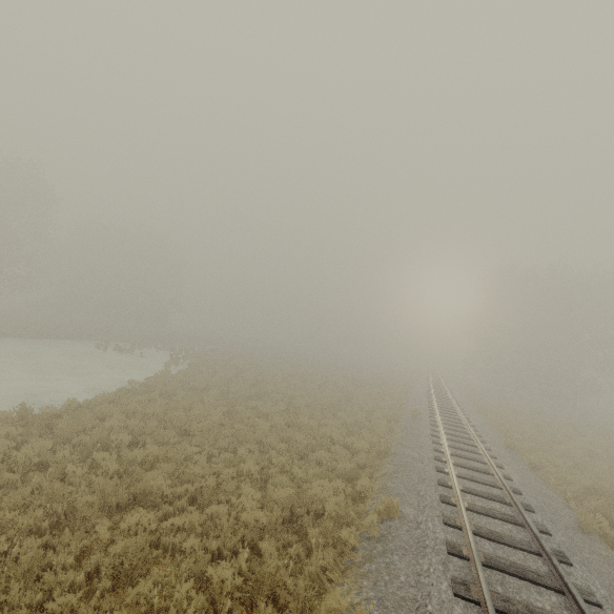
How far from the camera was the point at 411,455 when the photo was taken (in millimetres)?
13297

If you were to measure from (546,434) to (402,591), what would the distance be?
22.0 meters

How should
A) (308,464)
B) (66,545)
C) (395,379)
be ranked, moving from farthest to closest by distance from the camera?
(395,379), (308,464), (66,545)

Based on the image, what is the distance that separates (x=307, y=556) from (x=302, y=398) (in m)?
13.4

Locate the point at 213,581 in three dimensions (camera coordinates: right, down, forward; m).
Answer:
(-1.51, 4.44, 5.50)

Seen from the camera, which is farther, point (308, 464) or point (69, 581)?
point (308, 464)

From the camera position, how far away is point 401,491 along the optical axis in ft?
32.5

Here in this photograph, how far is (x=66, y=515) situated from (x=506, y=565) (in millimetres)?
8895

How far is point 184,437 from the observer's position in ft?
39.7

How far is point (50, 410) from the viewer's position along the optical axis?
38.6 feet

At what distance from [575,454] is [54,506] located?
75.2ft

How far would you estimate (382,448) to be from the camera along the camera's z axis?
13.7 meters

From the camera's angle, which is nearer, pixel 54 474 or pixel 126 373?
pixel 54 474

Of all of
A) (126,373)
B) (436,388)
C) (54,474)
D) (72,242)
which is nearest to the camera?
(54,474)

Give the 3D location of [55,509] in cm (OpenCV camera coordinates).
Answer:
(-510, 409, 677)

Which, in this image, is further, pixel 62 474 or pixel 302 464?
pixel 302 464
